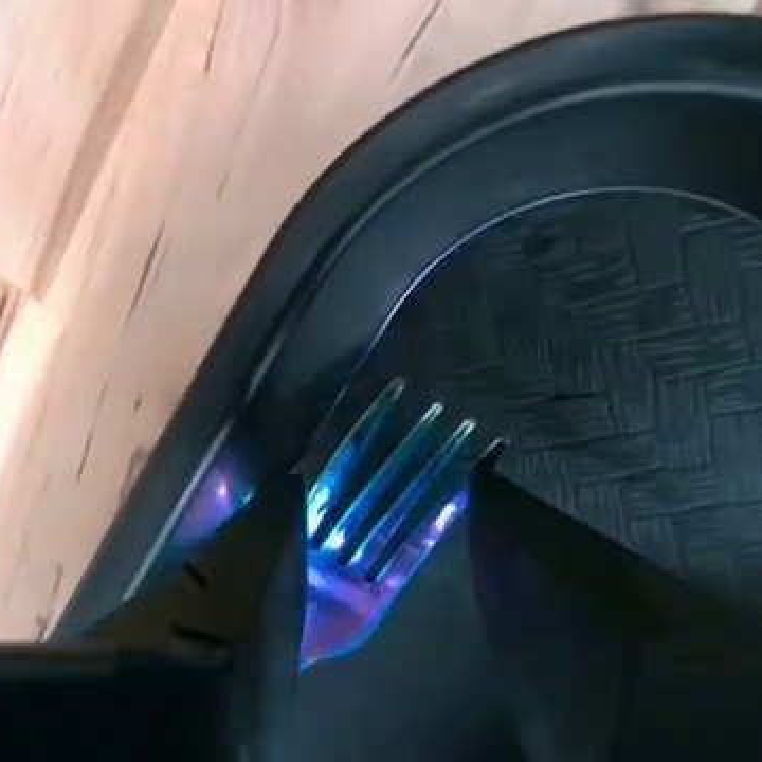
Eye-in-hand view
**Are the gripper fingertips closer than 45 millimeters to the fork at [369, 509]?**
yep

